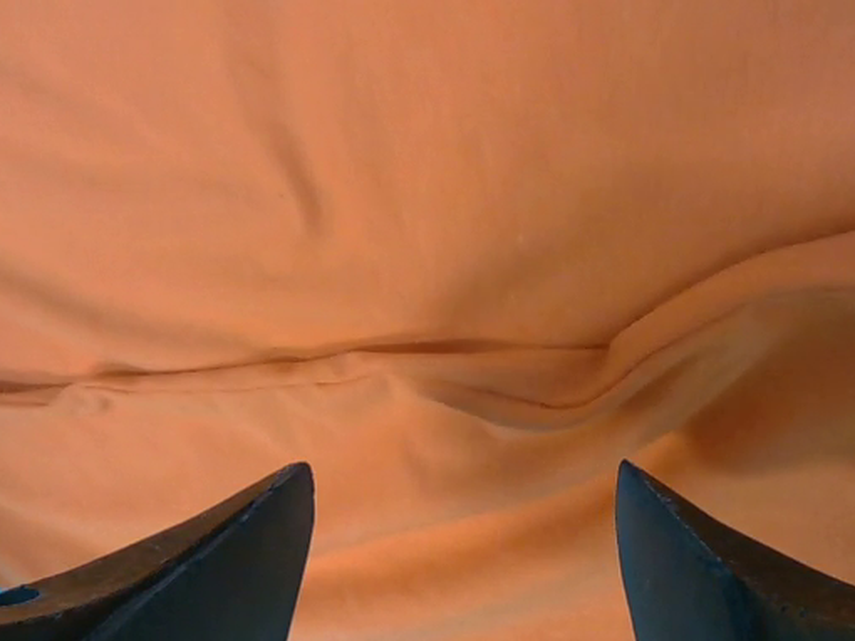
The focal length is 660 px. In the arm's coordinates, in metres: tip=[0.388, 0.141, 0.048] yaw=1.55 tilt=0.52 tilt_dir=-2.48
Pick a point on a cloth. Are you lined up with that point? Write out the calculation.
Cloth: pixel (505, 386)
Going straight down, the gripper lands at: (509, 412)
Error right in the image: about -0.001 m
Error up in the image: about 0.007 m
Image right, in the arm's axes = (cos(yaw), sin(yaw)) = (cos(1.55), sin(1.55)) = (0.021, 1.000)
Image up, in the arm's axes = (-sin(yaw), cos(yaw)) = (-1.000, 0.021)
Move = error right * image right + error up * image up = -0.001 * (0.021, 1.000) + 0.007 * (-1.000, 0.021) = (-0.007, -0.001) m
Target = tip + move = (0.388, 0.141) + (-0.007, -0.001) = (0.381, 0.140) m
Distance to move = sqrt((-0.007)^2 + (-0.001)^2) = 0.007 m
Lined up (within 0.02 m)? 0.007 < 0.02, so yes
